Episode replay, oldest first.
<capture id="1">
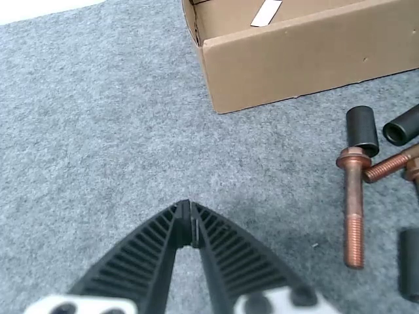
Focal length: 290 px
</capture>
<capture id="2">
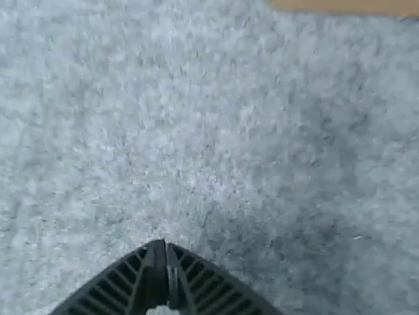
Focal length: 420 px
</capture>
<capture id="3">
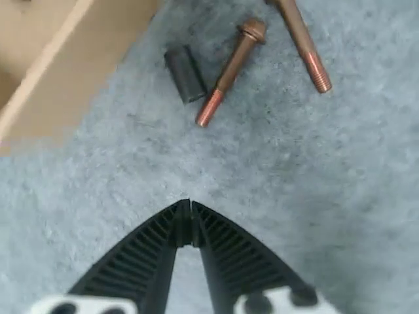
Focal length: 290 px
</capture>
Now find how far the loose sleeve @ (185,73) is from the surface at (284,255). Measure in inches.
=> 5.8 inches
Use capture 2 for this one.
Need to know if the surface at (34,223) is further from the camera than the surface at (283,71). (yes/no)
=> no
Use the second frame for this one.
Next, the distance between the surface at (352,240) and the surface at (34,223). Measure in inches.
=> 5.3 inches
